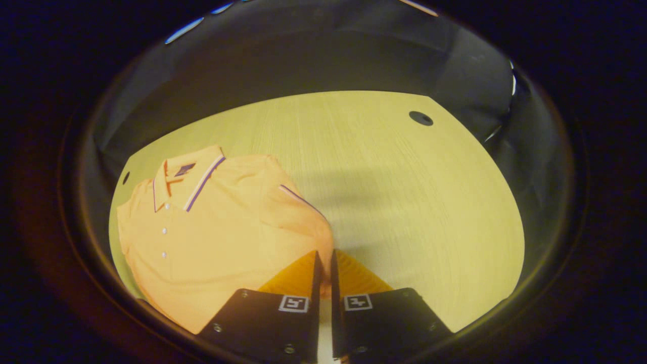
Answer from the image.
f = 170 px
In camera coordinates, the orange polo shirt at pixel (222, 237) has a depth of 0.154 metres.
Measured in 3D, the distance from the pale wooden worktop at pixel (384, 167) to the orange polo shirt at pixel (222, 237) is 0.223 metres.
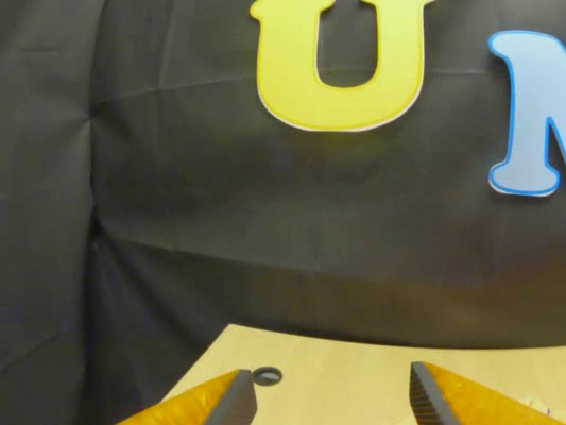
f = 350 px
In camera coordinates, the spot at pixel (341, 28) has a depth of 0.579 metres.
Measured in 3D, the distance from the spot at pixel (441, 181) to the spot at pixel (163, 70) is 0.668 metres.
